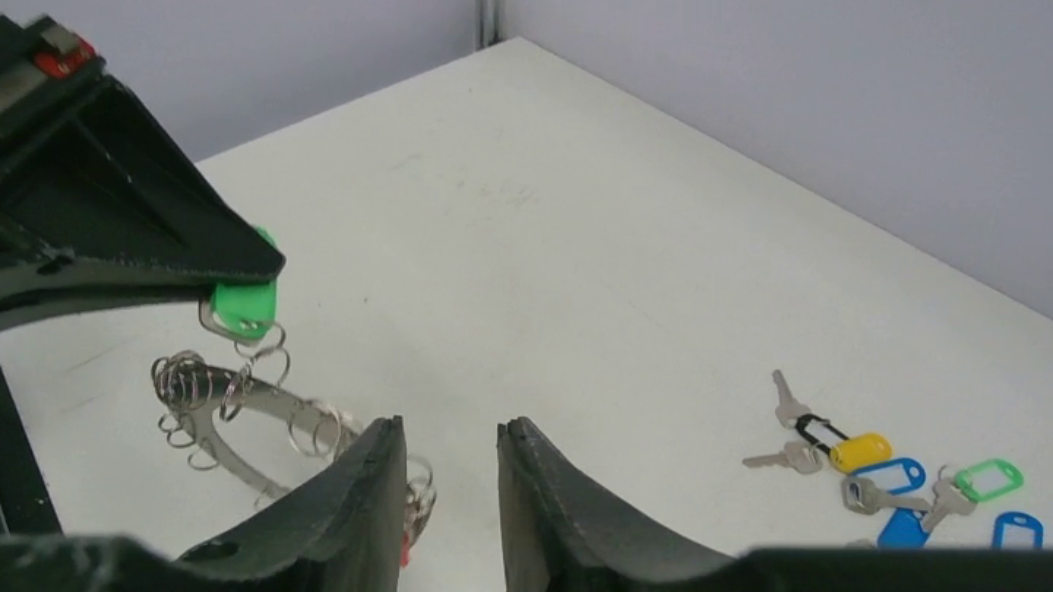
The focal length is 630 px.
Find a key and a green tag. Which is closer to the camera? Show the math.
Key: at (949, 499), depth ≈ 41.1 cm
Green tag: at (243, 304), depth ≈ 22.4 cm
Compare the depths: 22.4 < 41.1
Closer to the camera: green tag
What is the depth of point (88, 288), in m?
0.193
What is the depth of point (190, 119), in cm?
71.5
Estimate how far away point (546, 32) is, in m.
0.812
